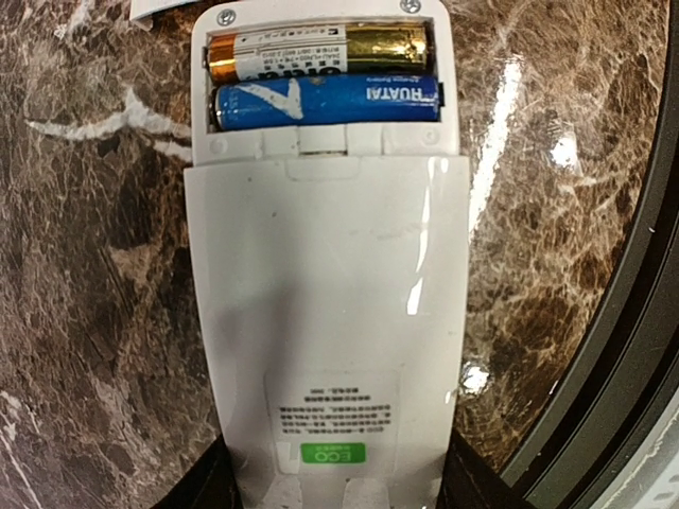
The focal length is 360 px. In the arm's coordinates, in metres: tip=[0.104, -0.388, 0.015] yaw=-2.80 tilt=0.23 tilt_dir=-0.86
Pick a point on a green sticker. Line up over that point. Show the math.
Green sticker: pixel (314, 453)
Going straight down, the gripper lands at: (339, 448)
Error right in the image: about -0.004 m
Error up in the image: about 0.012 m
Image right, in the arm's axes = (cos(yaw), sin(yaw)) = (cos(-2.80), sin(-2.80)) = (-0.942, -0.335)
Image up, in the arm's axes = (-sin(yaw), cos(yaw)) = (0.335, -0.942)
Move = error right * image right + error up * image up = -0.004 * (-0.942, -0.335) + 0.012 * (0.335, -0.942) = (0.008, -0.010) m
New position = tip + move = (0.104, -0.388) + (0.008, -0.010) = (0.112, -0.398) m
Distance to move = sqrt(0.008^2 + (-0.010)^2) = 0.013 m
Lined up before the move (within 0.02 m)? 0.013 < 0.02, so yes
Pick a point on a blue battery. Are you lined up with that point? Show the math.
Blue battery: pixel (343, 98)
Going straight down, the gripper lands at: (339, 448)
Error right in the image: about 0.002 m
Error up in the image: about 0.087 m
Image right, in the arm's axes = (cos(yaw), sin(yaw)) = (cos(-2.80), sin(-2.80)) = (-0.942, -0.335)
Image up, in the arm's axes = (-sin(yaw), cos(yaw)) = (0.335, -0.942)
Move = error right * image right + error up * image up = 0.002 * (-0.942, -0.335) + 0.087 * (0.335, -0.942) = (0.027, -0.083) m
New position = tip + move = (0.104, -0.388) + (0.027, -0.083) = (0.131, -0.471) m
Distance to move = sqrt(0.027^2 + (-0.083)^2) = 0.087 m
Lined up (within 0.02 m)? 0.087 >= 0.02, so no
